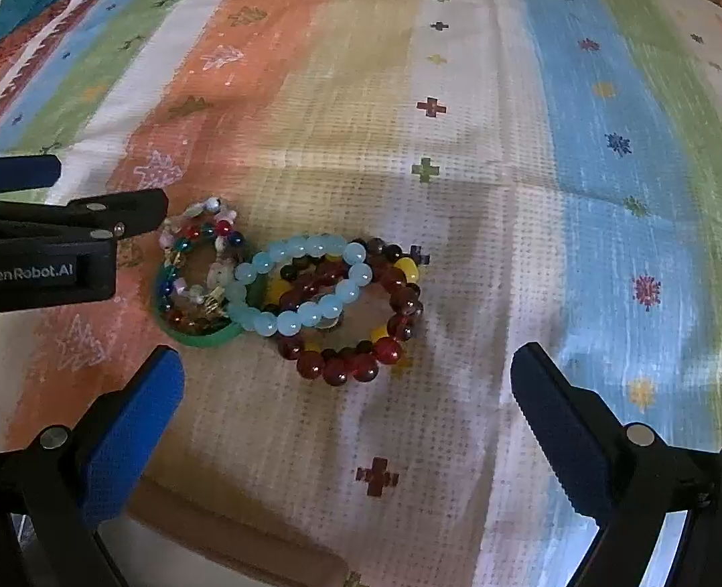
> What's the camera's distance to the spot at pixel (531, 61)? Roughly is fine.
11 inches
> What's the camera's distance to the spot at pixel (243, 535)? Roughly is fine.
6 inches
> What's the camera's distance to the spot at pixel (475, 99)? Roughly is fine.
10 inches
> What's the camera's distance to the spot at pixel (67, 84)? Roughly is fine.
13 inches
